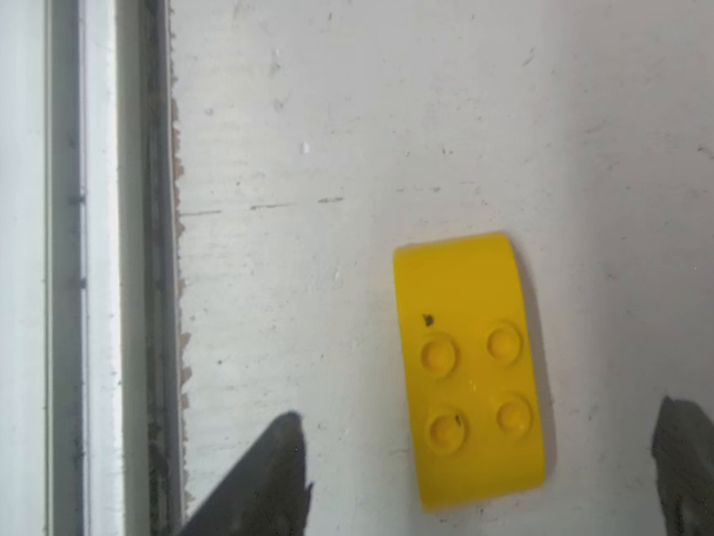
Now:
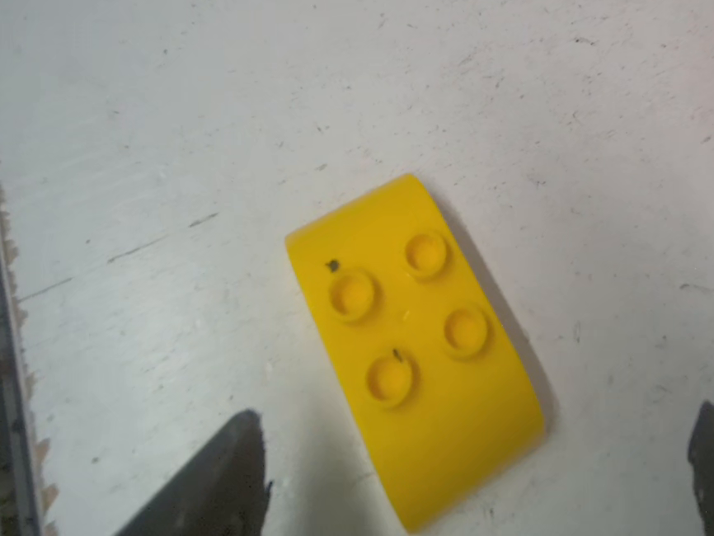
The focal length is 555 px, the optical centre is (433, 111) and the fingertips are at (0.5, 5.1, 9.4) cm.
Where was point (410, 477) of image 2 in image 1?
[438, 491]
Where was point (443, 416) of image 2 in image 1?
[477, 465]
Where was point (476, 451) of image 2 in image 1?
[489, 489]
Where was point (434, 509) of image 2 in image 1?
[445, 501]
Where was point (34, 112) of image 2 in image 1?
[209, 36]
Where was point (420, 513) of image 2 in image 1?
[435, 500]
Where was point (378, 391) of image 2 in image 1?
[436, 438]
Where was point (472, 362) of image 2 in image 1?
[511, 442]
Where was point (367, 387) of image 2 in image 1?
[428, 430]
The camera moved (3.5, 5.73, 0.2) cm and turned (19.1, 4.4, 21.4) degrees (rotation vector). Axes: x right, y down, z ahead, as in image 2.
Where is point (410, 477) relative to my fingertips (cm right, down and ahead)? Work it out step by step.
Match in image 1: (438, 491)
Lens distortion: small
With the camera's turn undone = (438, 491) rotated by (-19.1, -4.4, -21.4) degrees = (621, 814)
Shift in y = 814 - 477 = 337 px
Pixels from centre = 814 - 111 = 703 px
Depth = (focal length * move down - pixels from centre * move ahead) / shift = (555 * 5.73 - 703 * 0.2) / 337 = (3180.15 - 140.6) / 337 = 3039.55 / 337 = 9.0 cm
Right of the camera: about -0.4 cm
Down from the camera: about 5.5 cm
From the fingertips = (right, down, depth) - fingertips = (-0.4, 5.5, 9.0) - (0.5, 5.1, 9.4) = (-0.9, 0.4, -0.4) cm
If I closed now, would that point be between the fingertips? yes
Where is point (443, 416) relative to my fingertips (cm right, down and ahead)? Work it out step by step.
Match in image 1: (477, 465)
Lens distortion: small
With the camera's turn undone = (477, 465) rotated by (-19.1, -4.4, -21.4) degrees = (650, 744)
Shift in y = 744 - 416 = 328 px
Pixels from centre = 744 - 111 = 633 px
Depth = (focal length * move down - pixels from centre * move ahead) / shift = (555 * 5.73 - 633 * 0.2) / 328 = (3180.15 - 126.6) / 328 = 3053.55 / 328 = 9.3 cm
Right of the camera: about 0.2 cm
Down from the camera: about 4.8 cm
From the fingertips = (right, down, depth) - fingertips = (0.2, 4.8, 9.3) - (0.5, 5.1, 9.4) = (-0.3, -0.3, -0.1) cm
If I closed now, would that point be between the fingertips? yes
